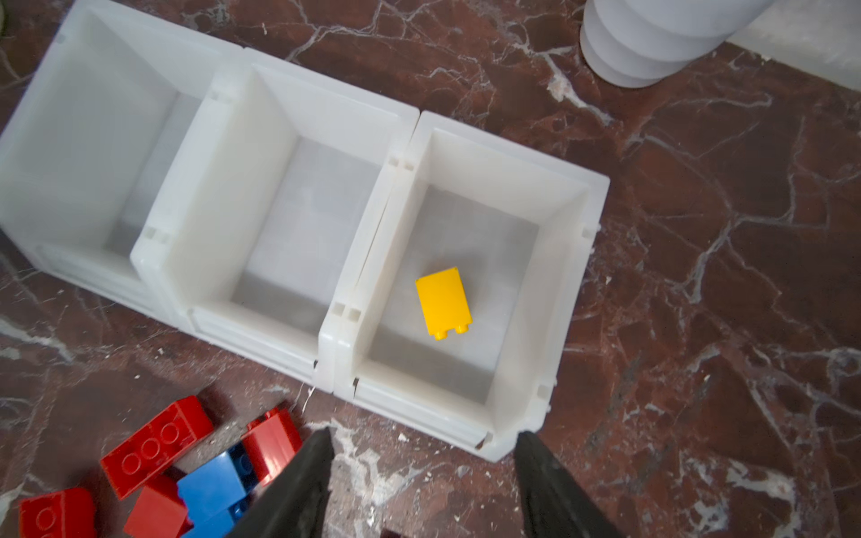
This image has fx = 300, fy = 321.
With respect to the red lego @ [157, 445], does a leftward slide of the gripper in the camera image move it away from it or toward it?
Toward it
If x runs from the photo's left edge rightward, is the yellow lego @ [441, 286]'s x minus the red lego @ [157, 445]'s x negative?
No
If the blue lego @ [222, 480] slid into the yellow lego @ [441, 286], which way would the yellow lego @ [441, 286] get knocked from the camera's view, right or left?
Right
